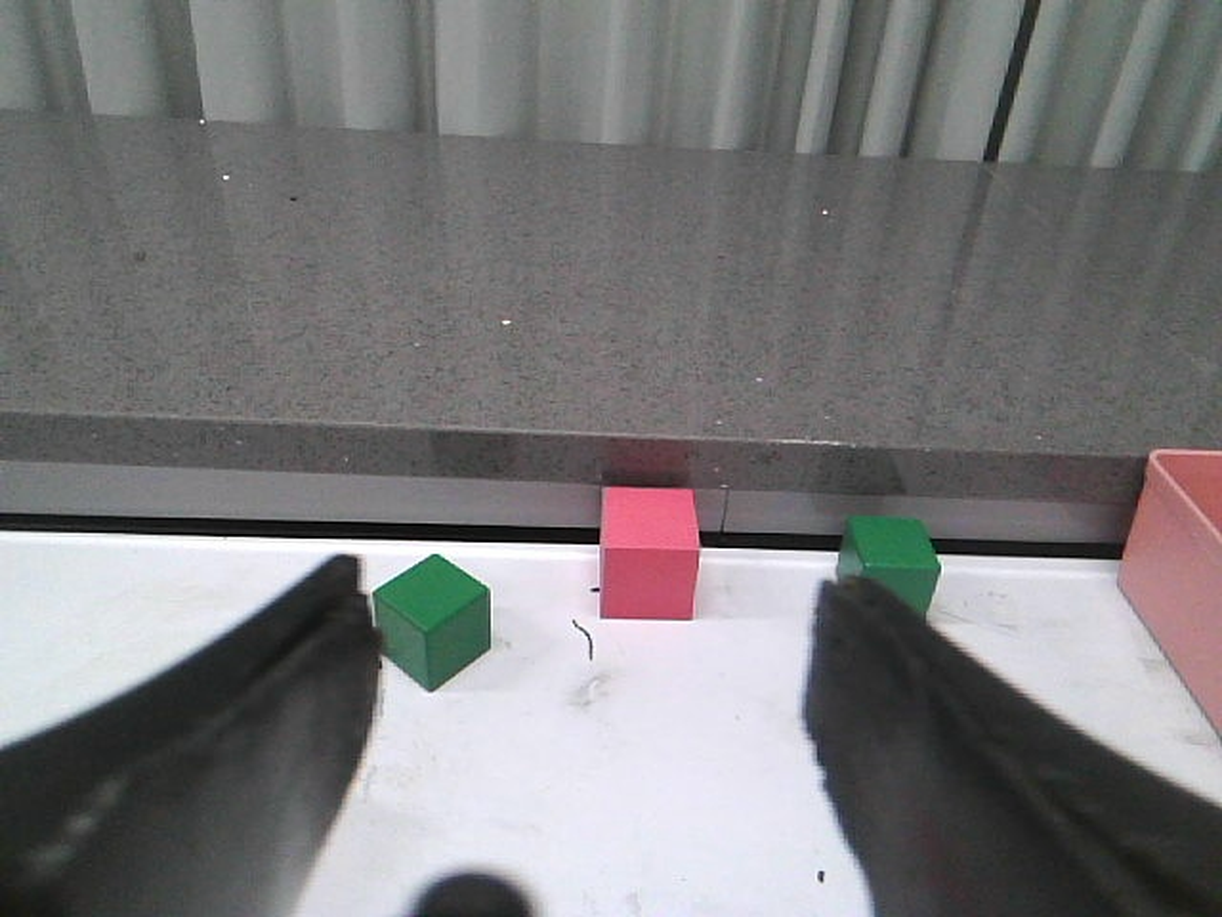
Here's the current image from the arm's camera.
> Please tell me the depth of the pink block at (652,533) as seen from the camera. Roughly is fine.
I'd estimate 23 in.
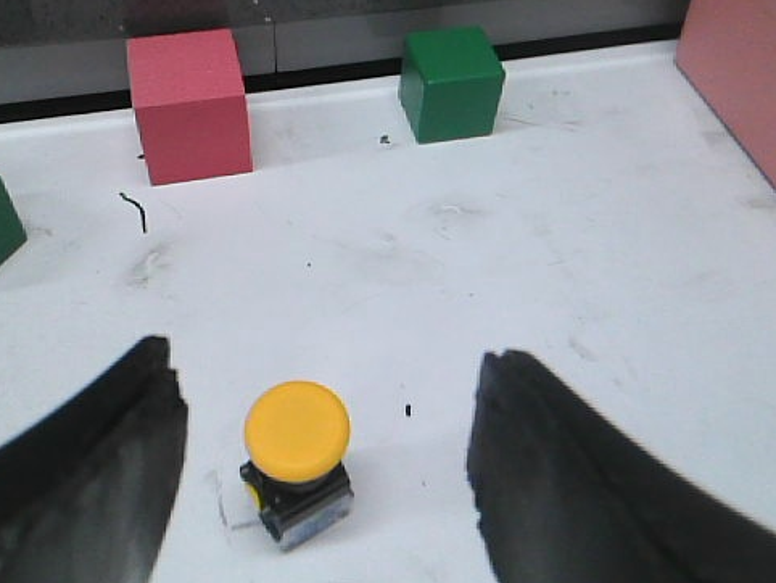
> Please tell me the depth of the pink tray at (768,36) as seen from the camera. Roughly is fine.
I'd estimate 17 in.
